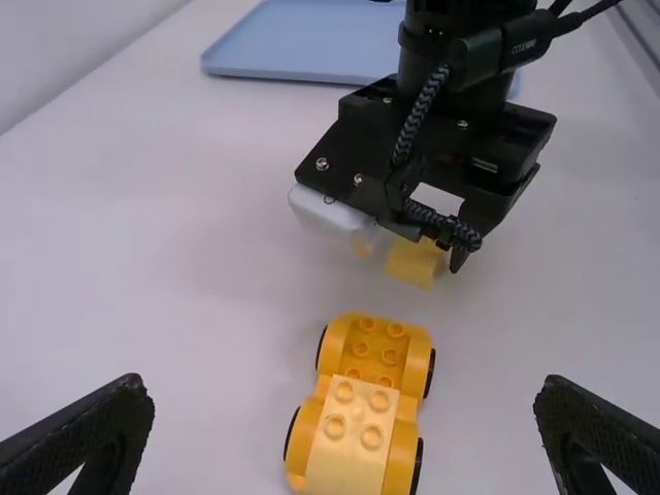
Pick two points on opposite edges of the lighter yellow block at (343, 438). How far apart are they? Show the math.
True span ≈ 3.1 cm
Edges: (316, 433), (389, 447)
Apparent span = √((389 − 316)² + (447 − 433)²) = 74 px
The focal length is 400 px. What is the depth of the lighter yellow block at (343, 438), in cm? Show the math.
Depth = focal length × true span ÷ apparent span = 400 × 3.1 ÷ 74 = 16.8 cm
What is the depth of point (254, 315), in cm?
25.6
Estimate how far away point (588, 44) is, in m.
0.53
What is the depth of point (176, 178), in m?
0.35
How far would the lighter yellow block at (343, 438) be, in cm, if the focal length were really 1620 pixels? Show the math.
Depth = focal length × true span ÷ apparent span = 1620 × 3.1 ÷ 74 = 67.9 cm
